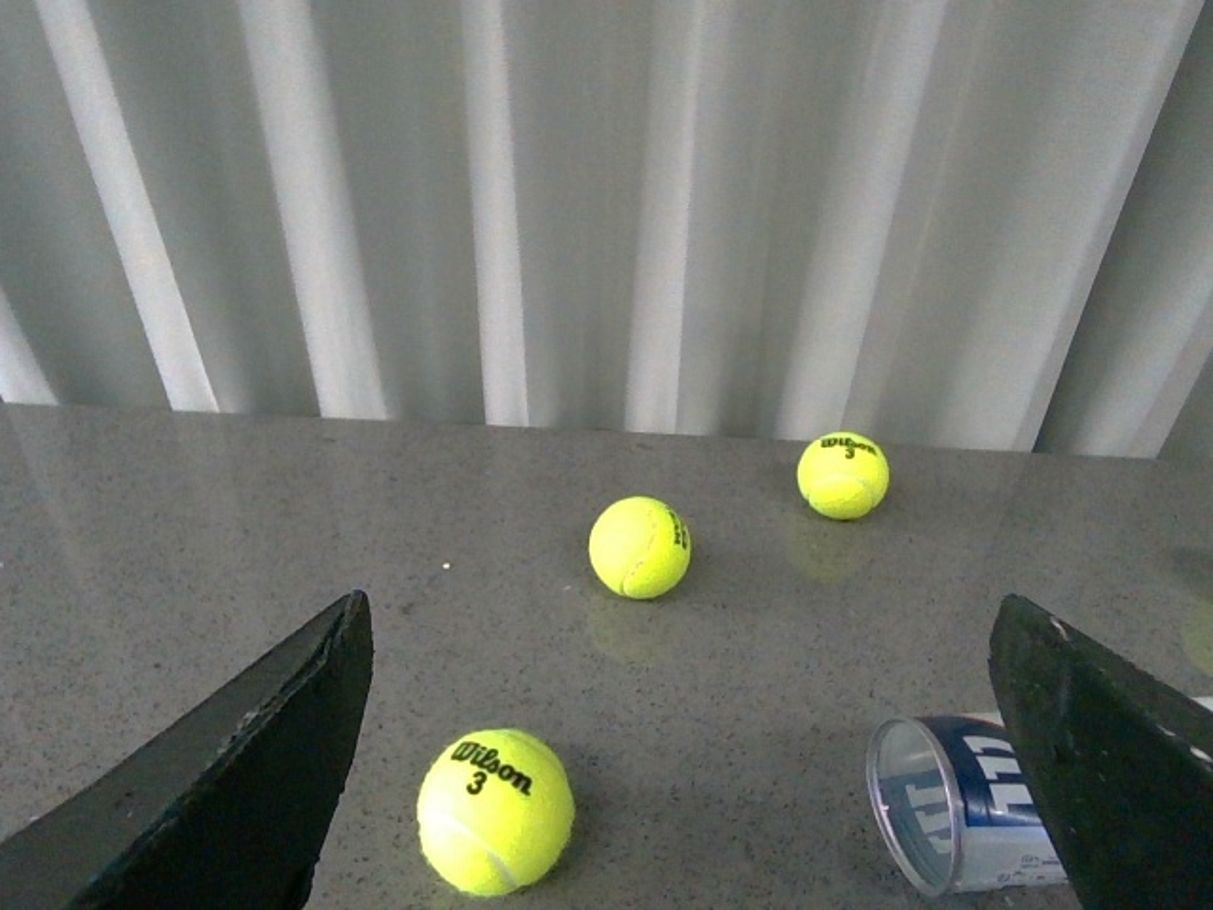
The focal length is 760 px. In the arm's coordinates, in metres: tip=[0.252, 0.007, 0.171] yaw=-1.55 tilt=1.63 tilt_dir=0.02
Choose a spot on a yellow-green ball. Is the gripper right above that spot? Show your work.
Yellow-green ball: pixel (495, 804)
Going straight down, the gripper lands: below the picture
Gap right in the picture ≈ -0.048 m
Gap up in the picture ≈ 0.135 m
Picture right, in the arm's axes = (cos(yaw), sin(yaw)) = (cos(-1.55), sin(-1.55)) = (0.021, -1.000)
Picture up, in the arm's axes = (-sin(yaw), cos(yaw)) = (1.000, 0.021)
Move = gap right * picture right + gap up * picture up = -0.048 * (0.021, -1.000) + 0.135 * (1.000, 0.021) = (0.134, 0.051) m
Goal = tip + move = (0.252, 0.007) + (0.134, 0.051) = (0.386, 0.058) m
Length of the move = sqrt(0.134^2 + 0.051^2) = 0.143 m
Lined up (within 0.02 m)? 0.143 >= 0.02, so no
